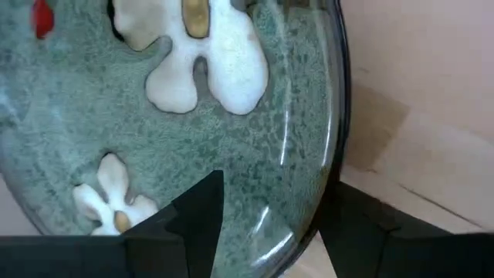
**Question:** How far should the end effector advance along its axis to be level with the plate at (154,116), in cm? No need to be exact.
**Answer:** Roughly 3 cm.

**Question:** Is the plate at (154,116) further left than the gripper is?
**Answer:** yes

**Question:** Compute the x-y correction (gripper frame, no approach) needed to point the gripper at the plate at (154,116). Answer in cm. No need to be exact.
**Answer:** 6 cm left and 2 cm up.

